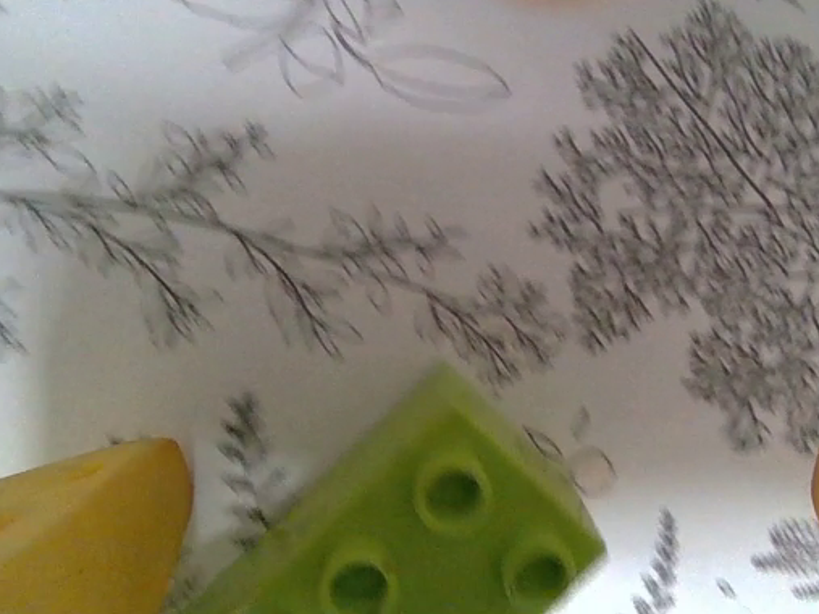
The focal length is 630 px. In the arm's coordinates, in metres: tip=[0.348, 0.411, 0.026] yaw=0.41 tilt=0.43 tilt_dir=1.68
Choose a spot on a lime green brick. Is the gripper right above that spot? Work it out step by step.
Lime green brick: pixel (419, 519)
Where the gripper would land: (503, 467)
Error right in the picture ≈ -0.012 m
Error up in the picture ≈ -0.001 m
Picture right, in the arm's axes = (cos(yaw), sin(yaw)) = (cos(0.41), sin(0.41)) = (0.917, 0.399)
Picture up, in the arm's axes = (-sin(yaw), cos(yaw)) = (-0.399, 0.917)
Move = error right × picture right + error up × picture up = -0.012 × (0.917, 0.399) + (-0.001) × (-0.399, 0.917) = (-0.011, -0.006) m
New position = tip + move = (0.348, 0.411) + (-0.011, -0.006) = (0.337, 0.405) m
Distance to move = √((-0.011)² + (-0.006)²) = 0.013 m
Lined up (within 0.02 m)? 0.013 < 0.02, so yes
